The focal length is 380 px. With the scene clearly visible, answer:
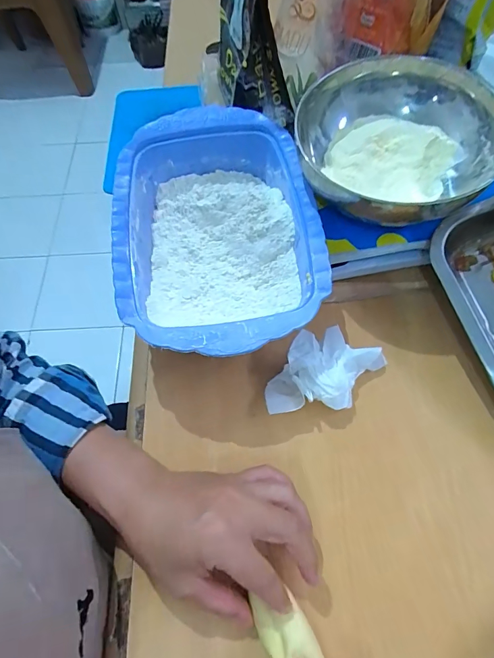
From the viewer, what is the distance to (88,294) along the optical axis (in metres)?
1.637

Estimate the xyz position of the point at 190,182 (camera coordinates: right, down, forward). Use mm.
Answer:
(-63, -162, 416)

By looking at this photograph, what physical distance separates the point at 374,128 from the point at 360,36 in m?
0.125

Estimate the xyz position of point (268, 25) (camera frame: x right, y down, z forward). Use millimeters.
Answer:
(19, -273, 340)

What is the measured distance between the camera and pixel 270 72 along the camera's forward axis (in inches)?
15.19

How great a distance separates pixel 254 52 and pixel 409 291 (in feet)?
0.911

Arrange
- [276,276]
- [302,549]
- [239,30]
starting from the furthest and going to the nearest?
[239,30] > [276,276] > [302,549]

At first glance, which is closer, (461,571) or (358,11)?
(461,571)

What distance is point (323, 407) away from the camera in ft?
1.045

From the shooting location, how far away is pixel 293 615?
0.246 meters

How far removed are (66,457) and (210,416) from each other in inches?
4.51

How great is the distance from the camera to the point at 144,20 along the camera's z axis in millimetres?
1679

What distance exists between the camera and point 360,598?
0.266 metres

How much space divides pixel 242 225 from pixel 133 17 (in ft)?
6.333

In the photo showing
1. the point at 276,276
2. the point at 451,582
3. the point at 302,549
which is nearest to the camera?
the point at 302,549

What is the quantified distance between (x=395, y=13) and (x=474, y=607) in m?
0.509

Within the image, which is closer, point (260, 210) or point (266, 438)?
point (266, 438)

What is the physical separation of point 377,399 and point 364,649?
0.175 meters

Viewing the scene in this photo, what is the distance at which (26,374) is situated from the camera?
0.315 meters

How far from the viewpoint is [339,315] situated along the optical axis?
0.364 metres

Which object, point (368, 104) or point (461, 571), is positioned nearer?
point (461, 571)

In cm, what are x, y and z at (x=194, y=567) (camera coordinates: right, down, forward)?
(-3.2, 14.7, 23.0)

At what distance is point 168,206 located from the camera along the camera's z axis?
400mm
